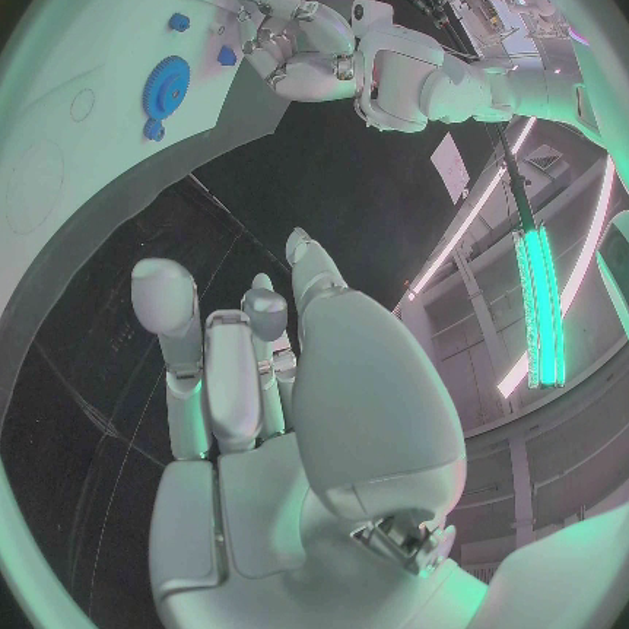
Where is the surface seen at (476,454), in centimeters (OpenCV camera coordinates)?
(140.0, 98.5, 119.3)

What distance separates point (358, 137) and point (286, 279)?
2.247ft

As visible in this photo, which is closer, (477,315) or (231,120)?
(231,120)

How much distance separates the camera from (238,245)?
34.33 inches

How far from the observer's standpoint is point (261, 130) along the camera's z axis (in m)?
0.501

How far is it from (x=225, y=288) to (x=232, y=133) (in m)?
0.525

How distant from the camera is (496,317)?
199.9cm

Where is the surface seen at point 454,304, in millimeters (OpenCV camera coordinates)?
(2071, -119, 2472)

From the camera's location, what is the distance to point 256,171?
0.802 meters

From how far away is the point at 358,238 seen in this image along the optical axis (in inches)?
40.14

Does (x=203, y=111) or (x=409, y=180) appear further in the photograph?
(x=409, y=180)

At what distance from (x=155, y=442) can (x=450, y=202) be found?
67.39 inches

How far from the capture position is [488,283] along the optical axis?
6.912 ft

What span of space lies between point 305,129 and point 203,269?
66.8cm

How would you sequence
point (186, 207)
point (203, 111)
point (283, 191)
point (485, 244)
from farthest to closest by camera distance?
point (485, 244) → point (283, 191) → point (186, 207) → point (203, 111)

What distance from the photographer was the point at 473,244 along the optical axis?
2353 millimetres

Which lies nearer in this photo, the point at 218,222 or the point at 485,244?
the point at 218,222

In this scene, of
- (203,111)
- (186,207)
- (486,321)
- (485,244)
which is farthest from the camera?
(485,244)

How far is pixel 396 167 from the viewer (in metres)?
0.870

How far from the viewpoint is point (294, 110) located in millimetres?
683

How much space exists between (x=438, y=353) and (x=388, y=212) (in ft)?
7.681

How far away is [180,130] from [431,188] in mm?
1198

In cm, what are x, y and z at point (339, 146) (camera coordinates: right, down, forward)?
(11.4, -63.9, 80.1)
